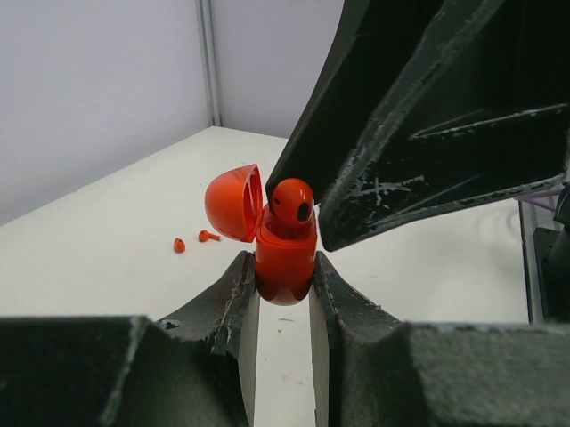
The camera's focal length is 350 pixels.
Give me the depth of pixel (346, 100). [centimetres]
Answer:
12.1
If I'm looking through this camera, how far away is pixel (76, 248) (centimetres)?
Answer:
47.4
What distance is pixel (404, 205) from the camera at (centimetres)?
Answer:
10.0
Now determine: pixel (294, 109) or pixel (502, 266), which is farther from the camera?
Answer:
pixel (294, 109)
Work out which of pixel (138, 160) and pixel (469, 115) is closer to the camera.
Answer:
pixel (469, 115)
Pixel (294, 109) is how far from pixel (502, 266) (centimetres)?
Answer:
55.7
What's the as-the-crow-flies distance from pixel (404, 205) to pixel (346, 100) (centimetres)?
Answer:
4.4
